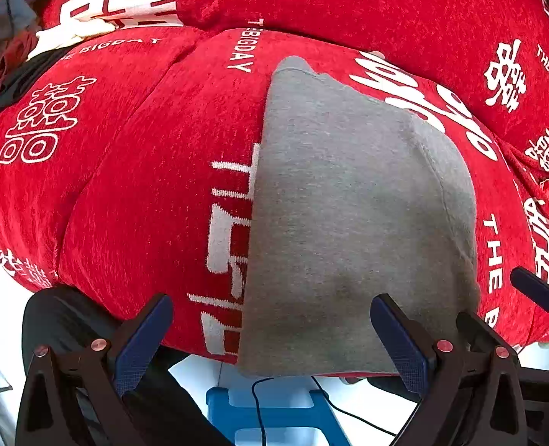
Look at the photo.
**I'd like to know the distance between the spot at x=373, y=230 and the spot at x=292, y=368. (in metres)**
Around 0.104 m, point to point.

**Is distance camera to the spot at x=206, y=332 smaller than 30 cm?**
yes

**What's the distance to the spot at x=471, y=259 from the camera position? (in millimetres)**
The camera is 154 mm from the spot at x=471, y=259.

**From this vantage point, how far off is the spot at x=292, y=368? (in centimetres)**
About 12.8 cm from the camera.

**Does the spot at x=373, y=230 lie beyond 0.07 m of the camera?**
yes

